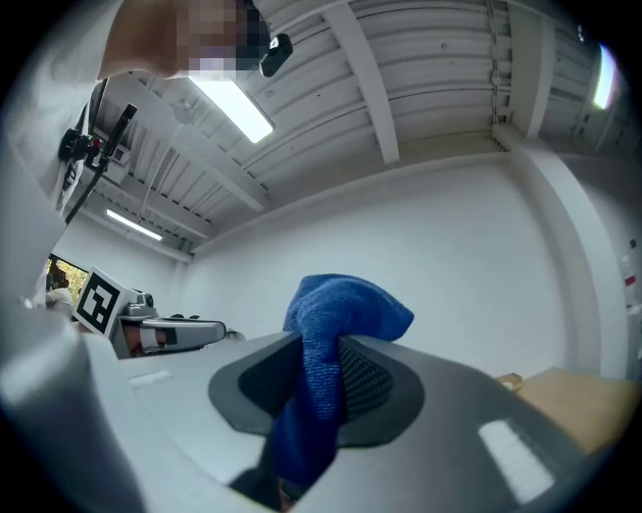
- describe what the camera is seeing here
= A gripper is holding a blue cloth in a white-walled room with a beamed ceiling and strip lights, with a person leaning in at the upper left and a black-and-white marker on the left.
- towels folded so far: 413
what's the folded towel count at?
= It's at 413 towels.
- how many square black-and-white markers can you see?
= There is one.
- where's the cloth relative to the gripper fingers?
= It's pinched between the two dark gripper fingers.
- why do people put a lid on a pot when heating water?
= The lid traps heat and steam, so the water boils faster.
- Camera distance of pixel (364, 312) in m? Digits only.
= 0.110
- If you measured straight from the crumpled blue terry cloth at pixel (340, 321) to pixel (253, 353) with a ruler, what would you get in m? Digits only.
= 0.059
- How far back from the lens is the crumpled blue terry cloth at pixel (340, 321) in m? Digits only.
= 0.102
